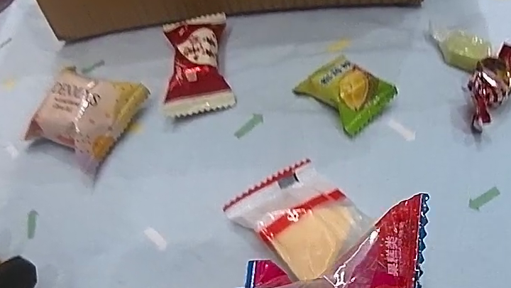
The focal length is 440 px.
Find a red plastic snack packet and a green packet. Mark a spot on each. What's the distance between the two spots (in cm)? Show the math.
Red plastic snack packet: at (198, 89), depth ≈ 20.0 cm
Green packet: at (355, 92), depth ≈ 19.0 cm
Difference in the image plane ≈ 7.4 cm
Depth difference = 20.0 − 19.0 = 1.0 cm
Straight-line distance = √(difference in the image plane² + depth difference²) = √(7.4² + 1.0²) = 7.5 cm
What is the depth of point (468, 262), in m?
0.163
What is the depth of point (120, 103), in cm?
19.1
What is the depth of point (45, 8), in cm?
21.3
